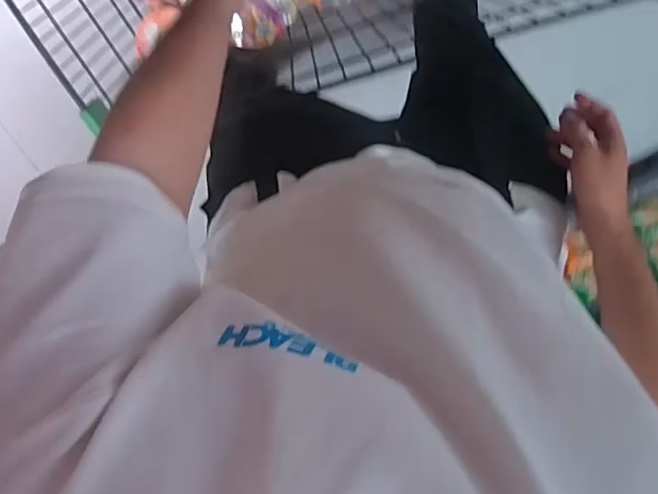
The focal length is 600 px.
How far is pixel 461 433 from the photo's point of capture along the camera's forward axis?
266 mm

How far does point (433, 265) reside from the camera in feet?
1.226

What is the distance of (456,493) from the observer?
0.742ft

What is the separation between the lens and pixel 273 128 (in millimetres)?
1188

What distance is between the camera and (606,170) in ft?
1.781

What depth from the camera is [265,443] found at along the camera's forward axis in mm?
234

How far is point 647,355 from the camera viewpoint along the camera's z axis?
1.543 ft

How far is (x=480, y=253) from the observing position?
1.297 ft

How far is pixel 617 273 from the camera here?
1.713ft
